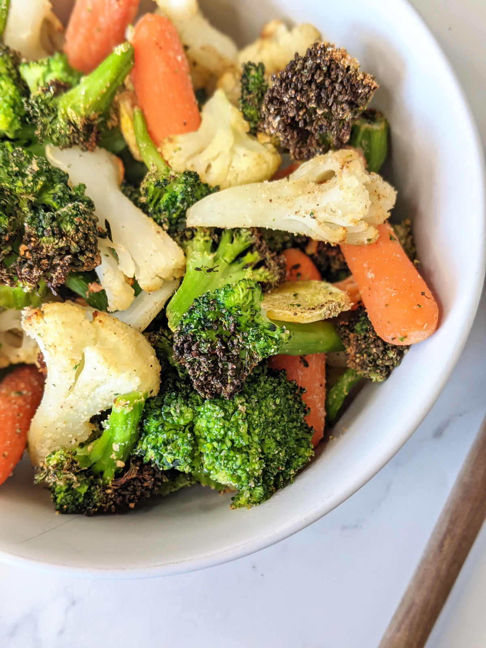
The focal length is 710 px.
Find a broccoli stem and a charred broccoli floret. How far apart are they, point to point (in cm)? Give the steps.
Broccoli stem: pixel (115, 438), depth ≈ 19.5 cm
Charred broccoli floret: pixel (230, 436), depth ≈ 18.9 cm
Offset across the image ≈ 3.2 cm
Depth offset = 19.5 - 18.9 = 0.6 cm
Total distance = sqrt(offset across the image^2 + depth offset^2) = sqrt(3.2^2 + 0.6^2) = 3.3 cm
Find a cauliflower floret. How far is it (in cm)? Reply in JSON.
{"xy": [306, 201], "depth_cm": 19.8}
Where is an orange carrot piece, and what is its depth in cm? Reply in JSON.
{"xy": [163, 78], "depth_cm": 21.1}
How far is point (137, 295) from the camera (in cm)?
20.8
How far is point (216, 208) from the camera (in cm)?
20.0
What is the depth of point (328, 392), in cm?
21.3
